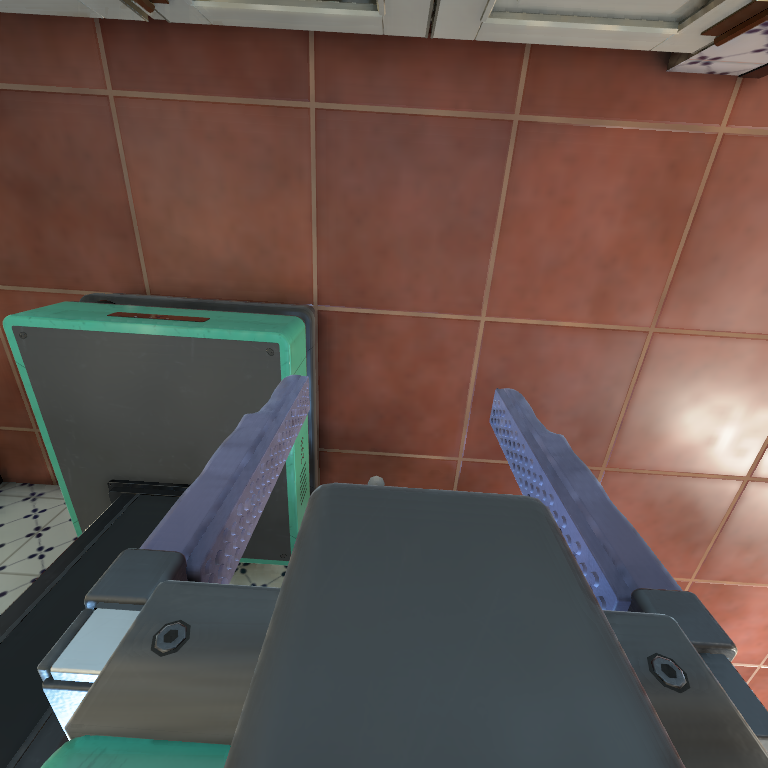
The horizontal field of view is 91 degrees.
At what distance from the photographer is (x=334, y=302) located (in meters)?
0.731

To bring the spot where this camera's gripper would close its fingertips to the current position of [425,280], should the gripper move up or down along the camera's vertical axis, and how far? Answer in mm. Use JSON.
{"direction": "up", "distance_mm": 201}

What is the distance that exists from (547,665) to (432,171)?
28.35 inches

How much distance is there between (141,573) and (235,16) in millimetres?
681

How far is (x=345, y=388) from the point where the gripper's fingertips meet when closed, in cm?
64.1

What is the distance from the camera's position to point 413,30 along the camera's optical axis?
1.636 ft

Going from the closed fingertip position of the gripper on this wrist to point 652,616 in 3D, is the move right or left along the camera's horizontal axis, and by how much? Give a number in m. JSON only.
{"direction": "right", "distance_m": 0.034}

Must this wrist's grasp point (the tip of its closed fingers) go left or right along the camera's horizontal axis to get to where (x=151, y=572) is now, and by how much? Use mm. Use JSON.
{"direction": "left", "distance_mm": 50}

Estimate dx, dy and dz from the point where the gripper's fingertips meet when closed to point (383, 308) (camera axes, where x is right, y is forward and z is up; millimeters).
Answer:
(-8, 564, 153)

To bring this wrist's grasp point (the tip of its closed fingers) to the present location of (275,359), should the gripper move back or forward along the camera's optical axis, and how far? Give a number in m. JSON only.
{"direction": "forward", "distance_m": 0.354}

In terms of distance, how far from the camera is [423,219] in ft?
2.190

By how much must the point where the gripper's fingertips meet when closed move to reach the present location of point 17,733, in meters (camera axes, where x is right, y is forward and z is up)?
(-0.323, 0.157, -0.294)

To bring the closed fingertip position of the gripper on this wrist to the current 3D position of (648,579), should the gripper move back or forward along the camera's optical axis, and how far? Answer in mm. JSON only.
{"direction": "back", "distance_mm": 92}

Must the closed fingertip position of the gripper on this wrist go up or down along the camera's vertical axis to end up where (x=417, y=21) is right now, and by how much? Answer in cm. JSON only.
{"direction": "up", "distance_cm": 46.3}

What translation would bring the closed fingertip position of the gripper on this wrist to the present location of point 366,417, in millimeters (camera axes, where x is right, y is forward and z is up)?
(-46, 661, -67)

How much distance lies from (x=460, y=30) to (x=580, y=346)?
1.794ft

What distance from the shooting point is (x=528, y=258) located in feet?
2.255

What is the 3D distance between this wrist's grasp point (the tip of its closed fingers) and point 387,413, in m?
0.658

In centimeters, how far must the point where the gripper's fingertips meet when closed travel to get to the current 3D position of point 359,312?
59.1

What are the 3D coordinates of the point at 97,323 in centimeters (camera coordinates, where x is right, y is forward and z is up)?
(-38.7, 51.1, 8.2)
